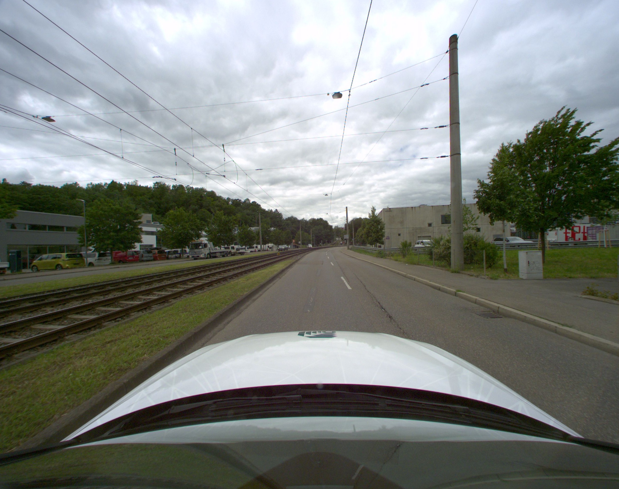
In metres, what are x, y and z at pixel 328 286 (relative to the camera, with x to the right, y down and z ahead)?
(0.51, 1.55, 8.32)

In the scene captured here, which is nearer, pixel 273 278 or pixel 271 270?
pixel 273 278

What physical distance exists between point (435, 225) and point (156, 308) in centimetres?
4321

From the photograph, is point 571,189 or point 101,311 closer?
point 101,311

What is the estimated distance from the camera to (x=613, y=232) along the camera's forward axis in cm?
2488

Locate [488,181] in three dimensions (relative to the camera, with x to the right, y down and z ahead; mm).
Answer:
(7886, -2737, 10425)

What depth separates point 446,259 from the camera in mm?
13854

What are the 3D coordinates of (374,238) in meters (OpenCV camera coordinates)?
(9.30, -0.74, 35.67)

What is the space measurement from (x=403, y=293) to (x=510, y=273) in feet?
21.3

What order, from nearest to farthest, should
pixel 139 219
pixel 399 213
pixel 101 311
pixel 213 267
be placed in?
pixel 101 311 → pixel 213 267 → pixel 139 219 → pixel 399 213

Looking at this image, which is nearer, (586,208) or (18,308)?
(18,308)

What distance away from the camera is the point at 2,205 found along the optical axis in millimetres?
16712

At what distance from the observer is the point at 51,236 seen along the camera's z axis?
31.2 metres

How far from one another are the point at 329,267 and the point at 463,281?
8102 millimetres

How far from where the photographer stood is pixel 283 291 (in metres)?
7.67

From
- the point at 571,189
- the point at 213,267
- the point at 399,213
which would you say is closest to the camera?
the point at 571,189

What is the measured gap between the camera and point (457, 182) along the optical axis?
12208 mm

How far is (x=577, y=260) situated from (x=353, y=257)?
58.0 feet

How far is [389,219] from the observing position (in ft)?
136

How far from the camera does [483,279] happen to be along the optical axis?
8.80m

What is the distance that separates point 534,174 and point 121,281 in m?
24.9

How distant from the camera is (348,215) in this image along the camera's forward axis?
60943mm

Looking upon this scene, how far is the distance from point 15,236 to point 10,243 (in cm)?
92
